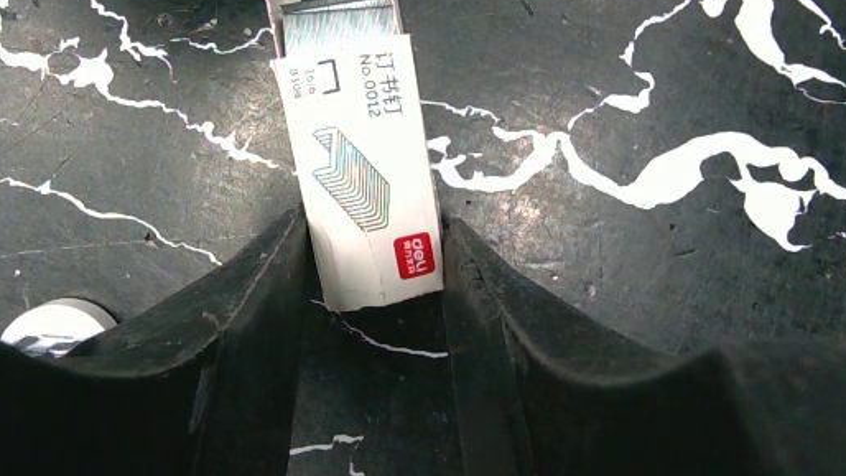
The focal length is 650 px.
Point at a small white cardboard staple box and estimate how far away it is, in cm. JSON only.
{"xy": [351, 93], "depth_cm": 13.1}
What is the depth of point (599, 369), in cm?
6.5
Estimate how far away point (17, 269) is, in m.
0.149
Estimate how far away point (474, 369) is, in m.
0.095
